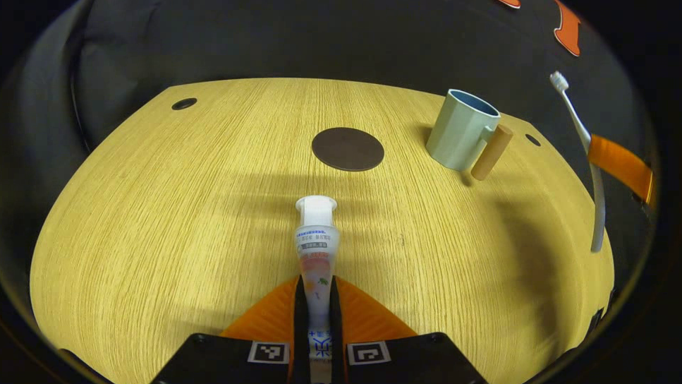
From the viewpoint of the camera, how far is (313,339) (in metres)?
0.081

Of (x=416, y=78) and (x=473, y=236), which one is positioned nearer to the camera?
(x=473, y=236)

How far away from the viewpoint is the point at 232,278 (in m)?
0.170

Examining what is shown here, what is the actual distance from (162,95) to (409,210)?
2.413 ft

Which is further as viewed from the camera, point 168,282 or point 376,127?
point 376,127

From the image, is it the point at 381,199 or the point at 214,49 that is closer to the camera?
the point at 381,199

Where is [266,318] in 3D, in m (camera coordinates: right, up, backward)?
(-0.033, -0.067, -0.085)

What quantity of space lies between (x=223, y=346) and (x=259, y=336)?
1.8 centimetres

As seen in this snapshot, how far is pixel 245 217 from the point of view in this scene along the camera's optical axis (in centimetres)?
21.8

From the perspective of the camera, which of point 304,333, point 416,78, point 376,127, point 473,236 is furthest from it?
point 416,78

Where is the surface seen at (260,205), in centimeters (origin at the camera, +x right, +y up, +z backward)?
(-8.6, -1.7, -23.2)

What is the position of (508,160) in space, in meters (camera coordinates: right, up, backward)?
(0.356, 0.072, -0.375)

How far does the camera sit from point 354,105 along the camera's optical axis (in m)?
0.432

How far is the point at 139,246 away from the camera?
0.551 ft

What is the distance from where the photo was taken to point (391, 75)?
1.873 ft

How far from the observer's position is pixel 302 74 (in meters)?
0.560

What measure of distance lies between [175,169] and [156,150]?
0.290ft

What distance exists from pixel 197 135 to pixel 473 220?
1.475 ft

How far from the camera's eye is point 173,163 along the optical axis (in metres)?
0.264

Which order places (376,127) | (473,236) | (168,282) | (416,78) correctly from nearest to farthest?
1. (168,282)
2. (473,236)
3. (376,127)
4. (416,78)

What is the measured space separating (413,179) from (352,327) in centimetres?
24.1

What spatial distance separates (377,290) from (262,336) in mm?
132

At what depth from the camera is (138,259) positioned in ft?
0.515
